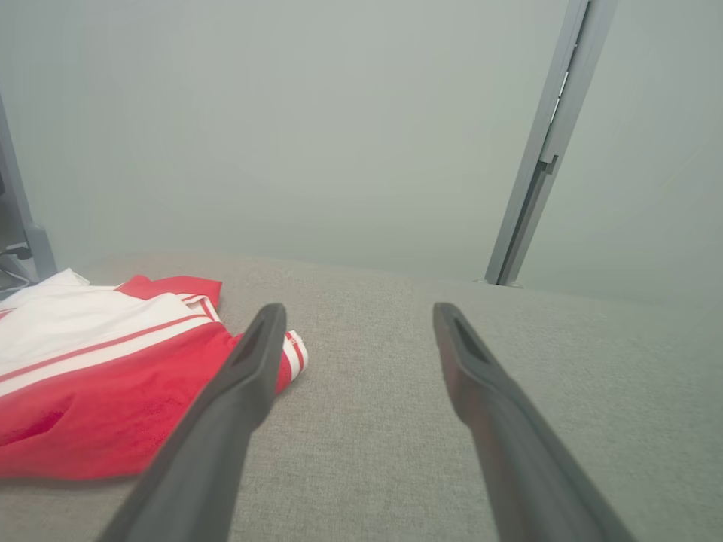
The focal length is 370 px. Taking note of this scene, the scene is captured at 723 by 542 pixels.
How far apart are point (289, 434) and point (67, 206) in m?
0.81

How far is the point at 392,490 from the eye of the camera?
193 millimetres

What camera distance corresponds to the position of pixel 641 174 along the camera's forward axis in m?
0.65

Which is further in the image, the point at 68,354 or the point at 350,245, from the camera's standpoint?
the point at 350,245

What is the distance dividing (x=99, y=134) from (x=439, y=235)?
66.2 cm

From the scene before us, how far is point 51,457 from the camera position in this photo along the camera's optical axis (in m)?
0.17

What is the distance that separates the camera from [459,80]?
2.004ft

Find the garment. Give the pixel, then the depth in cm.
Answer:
(72, 376), 19.0 cm

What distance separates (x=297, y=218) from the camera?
2.393 feet

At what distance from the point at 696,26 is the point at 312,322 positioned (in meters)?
0.73

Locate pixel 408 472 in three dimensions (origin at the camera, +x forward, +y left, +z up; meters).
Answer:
(0.202, -0.027, -0.114)

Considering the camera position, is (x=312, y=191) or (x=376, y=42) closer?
(x=376, y=42)

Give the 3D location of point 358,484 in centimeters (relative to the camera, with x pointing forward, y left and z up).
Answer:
(19.4, 0.1, -11.6)

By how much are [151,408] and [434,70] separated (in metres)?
0.62

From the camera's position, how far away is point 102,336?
0.715 feet

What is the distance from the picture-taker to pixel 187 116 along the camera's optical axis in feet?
2.17

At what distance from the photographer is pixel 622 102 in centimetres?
60.5

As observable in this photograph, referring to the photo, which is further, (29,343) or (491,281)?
(491,281)
